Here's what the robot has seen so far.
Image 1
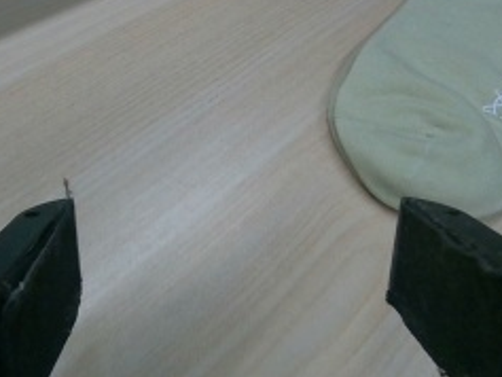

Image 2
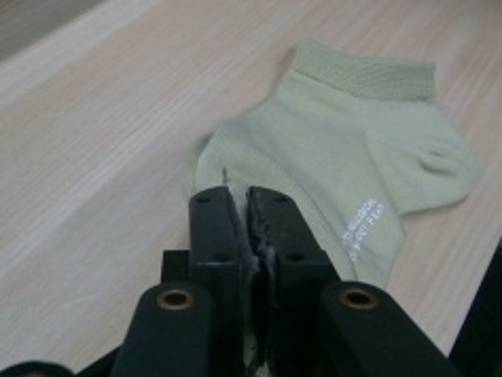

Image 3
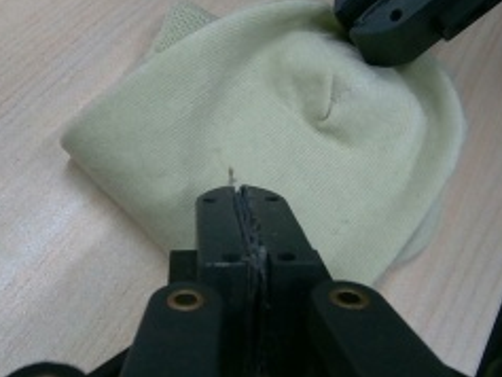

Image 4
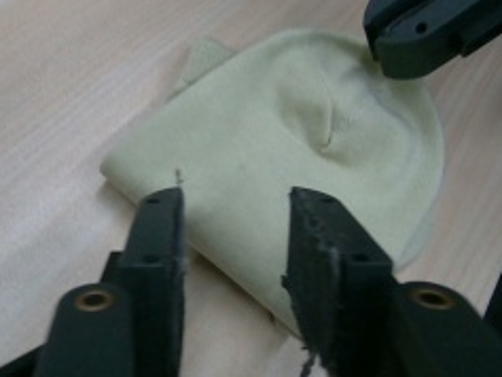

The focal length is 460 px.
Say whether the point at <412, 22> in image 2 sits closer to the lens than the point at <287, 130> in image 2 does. no
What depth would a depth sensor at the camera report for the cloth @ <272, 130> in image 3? about 122 millimetres
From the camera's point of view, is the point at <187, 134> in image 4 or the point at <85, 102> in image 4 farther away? the point at <85, 102> in image 4
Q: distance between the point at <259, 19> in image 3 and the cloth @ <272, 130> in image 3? about 30 millimetres
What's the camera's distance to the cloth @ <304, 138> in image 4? about 141 millimetres
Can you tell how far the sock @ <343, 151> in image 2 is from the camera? about 205 millimetres
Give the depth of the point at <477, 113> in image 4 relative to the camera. about 209 millimetres
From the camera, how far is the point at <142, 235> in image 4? about 76 millimetres
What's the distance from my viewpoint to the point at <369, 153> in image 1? about 173 millimetres
